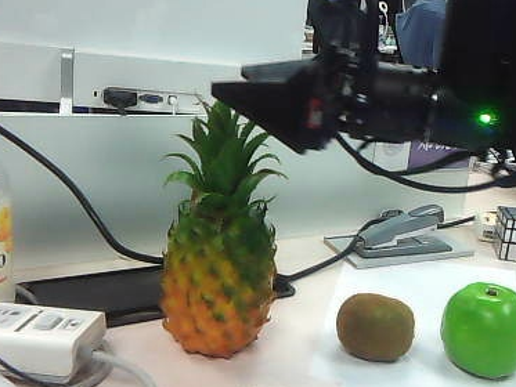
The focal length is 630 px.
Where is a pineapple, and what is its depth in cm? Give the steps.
Location: (219, 275)
Endpoints: (170, 227), (272, 233)
Apparent size = √((272 - 170)² + (233 - 227)²) = 102 px
Actual size ≈ 8.7 cm
Depth = focal length × actual size / apparent size = 630 × 8.7 / 102 = 53.7 cm
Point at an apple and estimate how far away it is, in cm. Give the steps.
Location: (486, 318)
Endpoints: (479, 375), (495, 284)
Apparent size = √((495 - 479)² + (375 - 284)²) = 92 px
Actual size ≈ 8.0 cm
Depth = focal length × actual size / apparent size = 630 × 8.0 / 92 = 54.8 cm
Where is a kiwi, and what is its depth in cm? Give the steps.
Location: (375, 324)
Endpoints: (336, 318), (413, 337)
Apparent size = √((413 - 336)² + (337 - 318)²) = 79 px
Actual size ≈ 6.9 cm
Depth = focal length × actual size / apparent size = 630 × 6.9 / 79 = 55.0 cm
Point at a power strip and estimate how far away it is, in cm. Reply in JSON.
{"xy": [46, 342], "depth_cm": 46.3}
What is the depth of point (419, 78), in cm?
45.0
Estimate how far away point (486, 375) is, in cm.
54.2
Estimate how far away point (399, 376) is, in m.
0.541
